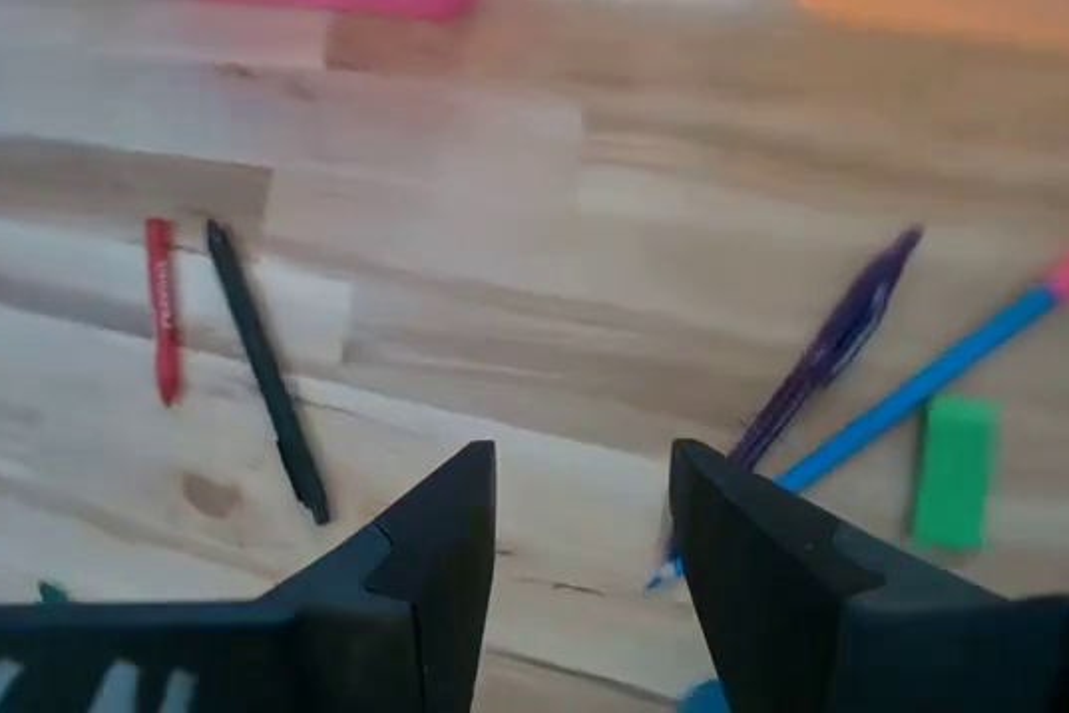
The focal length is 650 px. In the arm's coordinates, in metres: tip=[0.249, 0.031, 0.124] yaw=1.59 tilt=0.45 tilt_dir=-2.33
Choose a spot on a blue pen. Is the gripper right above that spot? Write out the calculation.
Blue pen: at (916, 385)
Spot straight below the gripper: (683, 389)
Gap right in the picture ≈ 0.076 m
Gap up in the picture ≈ 0.004 m
Picture right, in the arm's axes = (cos(yaw), sin(yaw)) = (cos(1.59), sin(1.59)) = (-0.019, 1.000)
Picture up, in the arm's axes = (-sin(yaw), cos(yaw)) = (-1.000, -0.019)
Move = gap right × picture right + gap up × picture up = 0.076 × (-0.019, 1.000) + 0.004 × (-1.000, -0.019) = (-0.005, 0.076) m
Target = tip + move = (0.249, 0.031) + (-0.005, 0.076) = (0.244, 0.107) m
Distance to move = √((-0.005)² + 0.076²) = 0.076 m
Lined up (within 0.02 m)? 0.076 ≥ 0.02, so no
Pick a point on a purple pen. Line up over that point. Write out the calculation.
Purple pen: at (833, 353)
Spot straight below the gripper: (683, 389)
Gap right in the picture ≈ 0.050 m
Gap up in the picture ≈ 0.014 m
Picture right, in the arm's axes = (cos(yaw), sin(yaw)) = (cos(1.59), sin(1.59)) = (-0.019, 1.000)
Picture up, in the arm's axes = (-sin(yaw), cos(yaw)) = (-1.000, -0.019)
Move = gap right × picture right + gap up × picture up = 0.050 × (-0.019, 1.000) + 0.014 × (-1.000, -0.019) = (-0.015, 0.050) m
Target = tip + move = (0.249, 0.031) + (-0.015, 0.050) = (0.234, 0.081) m
Distance to move = √((-0.015)² + 0.050²) = 0.052 m
Lined up before moving (within 0.02 m)? 0.052 ≥ 0.02, so no
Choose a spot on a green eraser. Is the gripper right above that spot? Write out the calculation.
Green eraser: at (958, 471)
Spot straight below the gripper: (683, 389)
Gap right in the picture ≈ 0.089 m
Gap up in the picture ≈ -0.025 m
Picture right, in the arm's axes = (cos(yaw), sin(yaw)) = (cos(1.59), sin(1.59)) = (-0.019, 1.000)
Picture up, in the arm's axes = (-sin(yaw), cos(yaw)) = (-1.000, -0.019)
Move = gap right × picture right + gap up × picture up = 0.089 × (-0.019, 1.000) + (-0.025) × (-1.000, -0.019) = (0.023, 0.089) m
Target = tip + move = (0.249, 0.031) + (0.023, 0.089) = (0.272, 0.120) m
Distance to move = √(0.023² + 0.089²) = 0.092 m
Lined up (within 0.02 m)? 0.092 ≥ 0.02, so no
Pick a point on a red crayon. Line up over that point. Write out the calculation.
Red crayon: at (164, 305)
Spot straight below the gripper: (683, 389)
Gap right in the picture ≈ -0.242 m
Gap up in the picture ≈ 0.033 m
Picture right, in the arm's axes = (cos(yaw), sin(yaw)) = (cos(1.59), sin(1.59)) = (-0.019, 1.000)
Picture up, in the arm's axes = (-sin(yaw), cos(yaw)) = (-1.000, -0.019)
Move = gap right × picture right + gap up × picture up = -0.242 × (-0.019, 1.000) + 0.033 × (-1.000, -0.019) = (-0.028, -0.243) m
Target = tip + move = (0.249, 0.031) + (-0.028, -0.243) = (0.221, -0.212) m
Distance to move = √((-0.028)² + (-0.243)²) = 0.245 m
Lined up before moving (within 0.02 m)? 0.245 ≥ 0.02, so no
